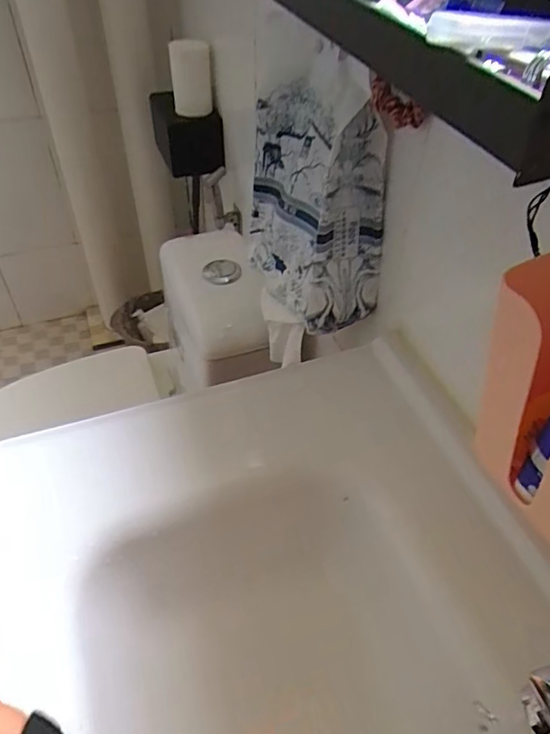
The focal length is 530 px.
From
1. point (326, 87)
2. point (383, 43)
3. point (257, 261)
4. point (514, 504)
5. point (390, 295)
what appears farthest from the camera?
point (257, 261)

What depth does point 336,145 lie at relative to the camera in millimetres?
567

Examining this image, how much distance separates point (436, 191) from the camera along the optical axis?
56.9 centimetres

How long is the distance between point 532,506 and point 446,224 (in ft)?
1.139

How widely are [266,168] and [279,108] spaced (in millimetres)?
78

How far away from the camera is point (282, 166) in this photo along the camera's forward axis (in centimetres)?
69.3

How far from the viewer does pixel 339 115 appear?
1.937 ft

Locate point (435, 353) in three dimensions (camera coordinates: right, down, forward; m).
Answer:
(0.214, -0.018, 0.702)

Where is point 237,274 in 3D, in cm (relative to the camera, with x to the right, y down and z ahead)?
(-6.7, -16.6, 94.1)

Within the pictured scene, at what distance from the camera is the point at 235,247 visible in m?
1.005

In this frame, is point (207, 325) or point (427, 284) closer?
point (427, 284)

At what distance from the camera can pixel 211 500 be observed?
0.517 meters

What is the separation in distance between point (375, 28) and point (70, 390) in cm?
93.0

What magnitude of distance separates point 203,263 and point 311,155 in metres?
0.381

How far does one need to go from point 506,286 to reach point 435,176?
27.7 centimetres

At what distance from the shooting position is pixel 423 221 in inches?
23.56

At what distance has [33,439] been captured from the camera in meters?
0.532

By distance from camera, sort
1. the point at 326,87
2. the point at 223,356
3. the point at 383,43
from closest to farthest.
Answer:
the point at 383,43
the point at 326,87
the point at 223,356

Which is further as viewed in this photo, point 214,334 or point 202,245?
point 202,245

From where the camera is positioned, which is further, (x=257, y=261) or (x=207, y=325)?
(x=207, y=325)

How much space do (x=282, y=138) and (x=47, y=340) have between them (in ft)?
4.410

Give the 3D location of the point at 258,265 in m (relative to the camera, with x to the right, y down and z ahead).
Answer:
(-0.024, -0.147, 0.760)

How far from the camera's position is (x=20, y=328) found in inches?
69.49
